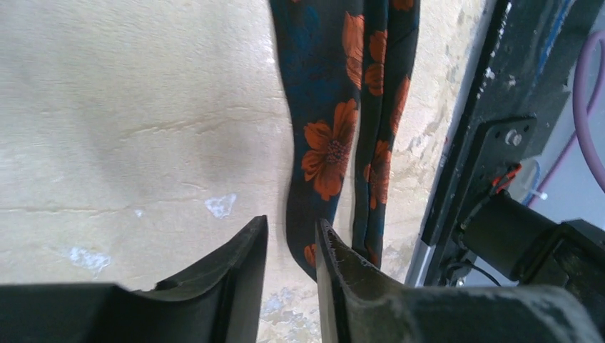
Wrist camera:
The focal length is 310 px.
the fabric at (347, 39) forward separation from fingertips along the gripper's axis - 8 centimeters.
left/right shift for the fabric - 3 centimeters to the right.
